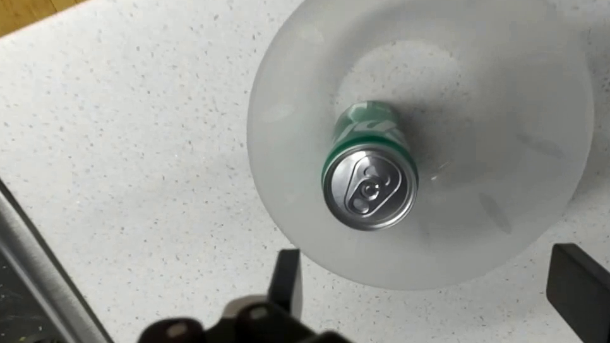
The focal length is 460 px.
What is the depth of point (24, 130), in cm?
37.2
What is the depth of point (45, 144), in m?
0.376
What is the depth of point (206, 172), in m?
0.381
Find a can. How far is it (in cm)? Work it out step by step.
Position in the image: (369, 175)
Opposite edges: (321, 175), (412, 157)
Size in pixels = √((412 - 321)² + (175 - 157)²) = 93 px
Physical size ≈ 5.1 cm
Distance = focal length × physical size / size in pixels = 460 × 5.1 / 93 = 25.2 cm
